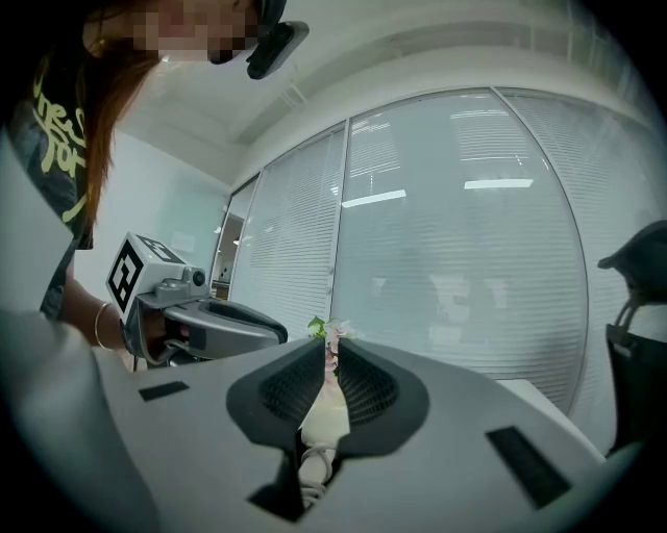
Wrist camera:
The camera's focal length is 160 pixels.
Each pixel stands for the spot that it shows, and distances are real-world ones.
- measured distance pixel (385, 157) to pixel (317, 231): 56.0cm
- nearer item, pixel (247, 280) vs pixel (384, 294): pixel (384, 294)
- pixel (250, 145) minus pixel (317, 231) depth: 136.3cm
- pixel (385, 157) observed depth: 74.1cm
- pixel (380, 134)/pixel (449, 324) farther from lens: pixel (380, 134)
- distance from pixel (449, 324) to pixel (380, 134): 107.0cm
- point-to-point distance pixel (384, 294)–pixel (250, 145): 325.4cm
